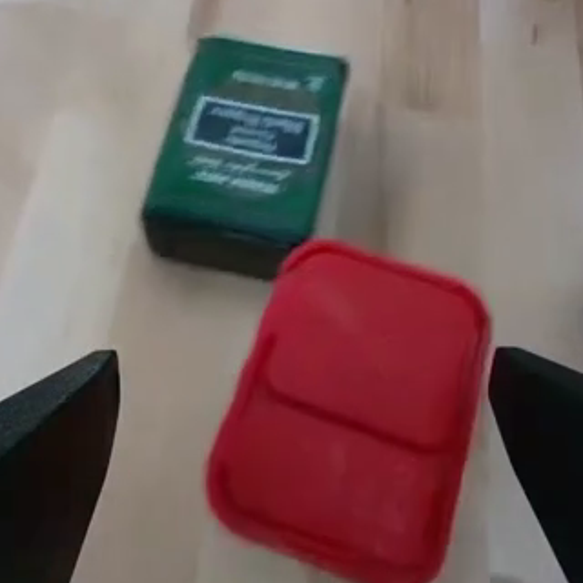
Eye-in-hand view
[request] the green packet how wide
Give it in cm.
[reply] 5.7
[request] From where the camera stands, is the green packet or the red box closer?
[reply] red box
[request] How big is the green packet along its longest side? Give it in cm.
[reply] 8.4
